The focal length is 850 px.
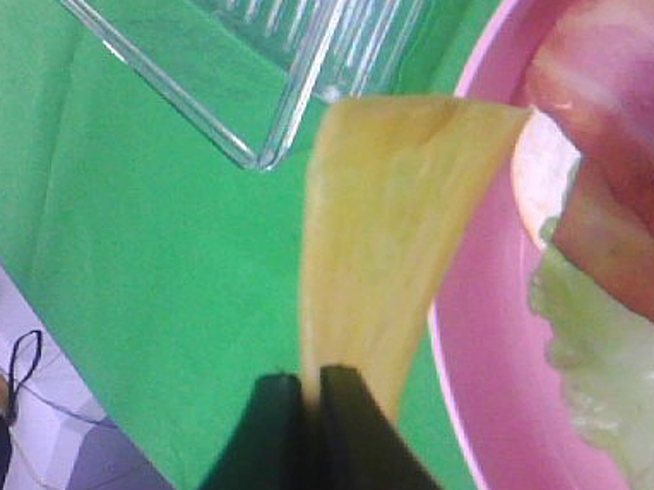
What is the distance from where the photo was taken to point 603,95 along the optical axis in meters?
0.197

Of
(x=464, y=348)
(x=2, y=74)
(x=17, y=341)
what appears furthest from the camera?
(x=17, y=341)

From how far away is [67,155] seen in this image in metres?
0.414

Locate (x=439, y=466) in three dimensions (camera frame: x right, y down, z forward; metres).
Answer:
(0.036, 0.072, 0.284)

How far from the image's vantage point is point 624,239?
0.195 metres

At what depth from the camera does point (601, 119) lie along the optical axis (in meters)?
0.197

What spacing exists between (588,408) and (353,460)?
5.57 inches

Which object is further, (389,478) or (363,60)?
(363,60)

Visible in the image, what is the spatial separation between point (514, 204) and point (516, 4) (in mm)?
51

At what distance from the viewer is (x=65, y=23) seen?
1.306 feet

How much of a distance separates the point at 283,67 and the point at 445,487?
15.4cm

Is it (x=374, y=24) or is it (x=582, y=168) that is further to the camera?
(x=374, y=24)

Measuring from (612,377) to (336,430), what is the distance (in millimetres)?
130

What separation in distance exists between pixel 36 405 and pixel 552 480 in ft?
2.772

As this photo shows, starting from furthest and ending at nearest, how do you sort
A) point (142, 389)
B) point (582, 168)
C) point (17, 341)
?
point (17, 341) > point (142, 389) > point (582, 168)

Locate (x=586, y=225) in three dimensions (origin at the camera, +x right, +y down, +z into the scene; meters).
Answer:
(0.060, -0.005, 0.202)

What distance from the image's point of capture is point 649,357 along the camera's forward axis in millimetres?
201

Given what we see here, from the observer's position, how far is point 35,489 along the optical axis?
1007mm

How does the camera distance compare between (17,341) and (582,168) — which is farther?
(17,341)

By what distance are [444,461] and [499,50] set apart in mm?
138

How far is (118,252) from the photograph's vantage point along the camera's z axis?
39.6cm

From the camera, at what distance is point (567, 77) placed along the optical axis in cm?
20.5

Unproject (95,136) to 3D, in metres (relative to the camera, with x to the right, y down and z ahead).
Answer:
(-0.109, -0.051, 0.396)
